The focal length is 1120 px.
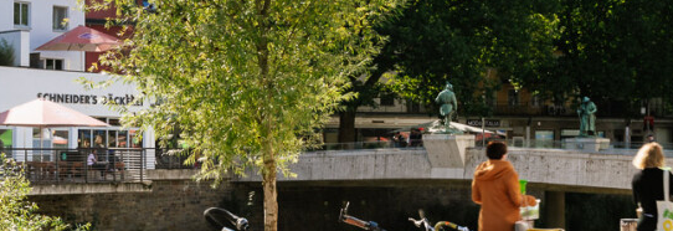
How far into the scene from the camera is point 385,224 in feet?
141

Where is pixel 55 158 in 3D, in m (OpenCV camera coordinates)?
(-8.01, 1.21, 31.27)

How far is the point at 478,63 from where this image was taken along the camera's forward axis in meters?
40.7

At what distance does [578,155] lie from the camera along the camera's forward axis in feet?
113

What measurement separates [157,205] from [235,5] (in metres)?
22.0

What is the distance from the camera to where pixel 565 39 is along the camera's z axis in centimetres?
5266

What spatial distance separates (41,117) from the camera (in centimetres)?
2757

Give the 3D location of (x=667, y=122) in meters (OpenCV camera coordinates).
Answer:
(21.62, 0.50, 75.58)

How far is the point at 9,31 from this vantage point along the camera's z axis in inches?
1572

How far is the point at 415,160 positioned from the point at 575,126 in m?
35.7

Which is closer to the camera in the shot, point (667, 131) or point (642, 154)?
point (642, 154)

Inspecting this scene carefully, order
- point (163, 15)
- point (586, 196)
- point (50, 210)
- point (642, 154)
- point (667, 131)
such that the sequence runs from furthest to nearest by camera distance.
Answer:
point (667, 131) > point (586, 196) > point (50, 210) > point (163, 15) > point (642, 154)

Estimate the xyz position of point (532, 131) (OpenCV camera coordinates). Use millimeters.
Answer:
(11502, 948, 67419)

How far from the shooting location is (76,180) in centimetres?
3107

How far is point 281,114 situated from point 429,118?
4866 cm

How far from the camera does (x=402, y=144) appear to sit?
38.4 meters

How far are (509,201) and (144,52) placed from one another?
550 centimetres

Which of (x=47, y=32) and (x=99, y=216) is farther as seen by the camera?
(x=47, y=32)

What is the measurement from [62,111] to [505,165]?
21.0m

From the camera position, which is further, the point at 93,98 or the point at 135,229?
the point at 93,98

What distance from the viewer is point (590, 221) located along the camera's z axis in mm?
47488

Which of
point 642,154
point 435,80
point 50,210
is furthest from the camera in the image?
point 435,80

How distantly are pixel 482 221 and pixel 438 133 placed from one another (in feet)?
83.7
